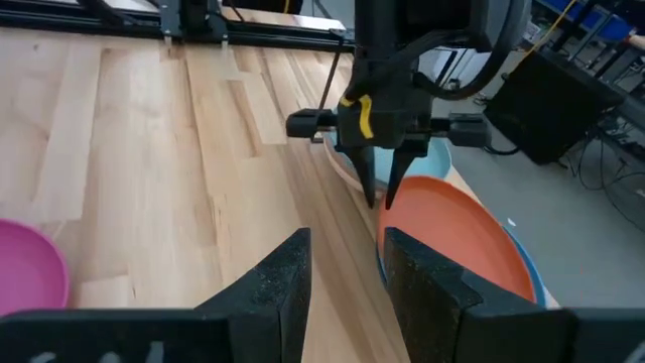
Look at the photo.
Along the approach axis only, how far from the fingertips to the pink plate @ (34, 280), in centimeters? Around 16.1 cm
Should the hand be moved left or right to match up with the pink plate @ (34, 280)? Left
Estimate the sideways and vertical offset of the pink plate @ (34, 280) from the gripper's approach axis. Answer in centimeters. 28.4 cm left, 13.9 cm down
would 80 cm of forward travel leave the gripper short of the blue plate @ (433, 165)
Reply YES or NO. NO
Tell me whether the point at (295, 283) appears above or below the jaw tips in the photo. Below
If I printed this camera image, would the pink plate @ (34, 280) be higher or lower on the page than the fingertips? Lower
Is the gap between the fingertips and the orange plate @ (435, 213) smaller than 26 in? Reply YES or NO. YES
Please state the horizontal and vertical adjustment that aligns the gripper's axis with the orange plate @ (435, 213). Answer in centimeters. 14.0 cm right, 13.0 cm down
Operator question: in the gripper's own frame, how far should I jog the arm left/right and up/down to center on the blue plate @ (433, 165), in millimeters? 160 mm right, 92 mm down
